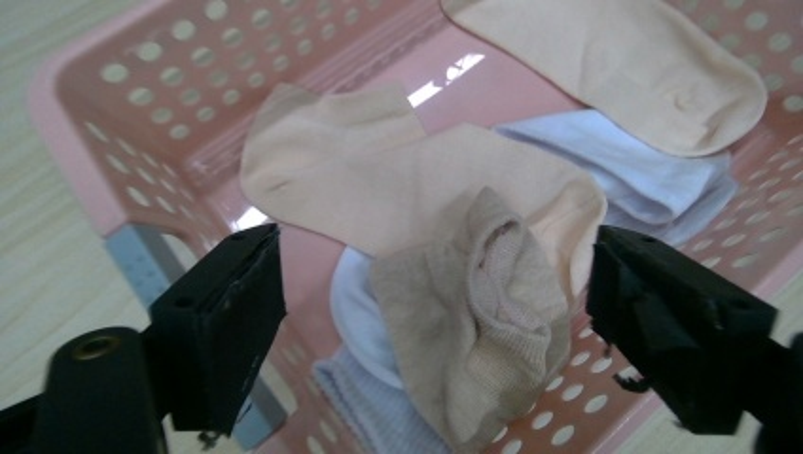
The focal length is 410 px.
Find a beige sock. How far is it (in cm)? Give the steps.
Position in the image: (466, 288)
Edges: (425, 247), (530, 406)
Apparent size = √((530 − 425)² + (406 − 247)²) = 191 px
Real size ≈ 7.4 cm
Distance from the camera = focal length × real size ÷ apparent size = 410 × 7.4 ÷ 191 = 15.9 cm
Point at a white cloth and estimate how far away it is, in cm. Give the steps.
Position in the image: (667, 192)
Edges: (501, 134), (722, 206)
Apparent size = √((722 − 501)² + (206 − 134)²) = 232 px
Real size ≈ 11.0 cm
Distance from the camera = focal length × real size ÷ apparent size = 410 × 11.0 ÷ 232 = 19.4 cm
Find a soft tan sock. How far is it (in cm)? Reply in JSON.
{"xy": [620, 52], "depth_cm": 23.2}
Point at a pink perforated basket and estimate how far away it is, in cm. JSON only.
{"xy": [148, 93], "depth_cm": 16.9}
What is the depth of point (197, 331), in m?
0.064
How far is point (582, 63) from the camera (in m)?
0.231
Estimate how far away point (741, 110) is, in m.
0.216
